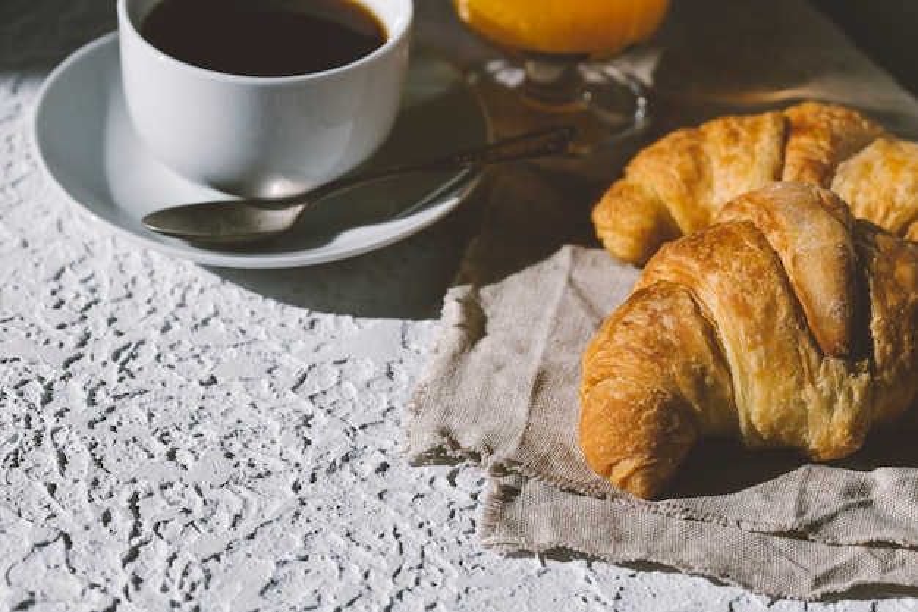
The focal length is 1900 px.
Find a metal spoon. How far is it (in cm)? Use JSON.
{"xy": [286, 212], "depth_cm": 60.3}
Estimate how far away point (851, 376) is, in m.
0.540
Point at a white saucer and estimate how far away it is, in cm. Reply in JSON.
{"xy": [320, 235], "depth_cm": 60.5}
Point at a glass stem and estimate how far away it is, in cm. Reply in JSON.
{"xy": [552, 82], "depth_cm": 68.9}
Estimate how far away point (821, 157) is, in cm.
60.1
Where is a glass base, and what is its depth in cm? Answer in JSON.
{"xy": [562, 100], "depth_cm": 69.2}
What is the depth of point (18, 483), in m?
0.539
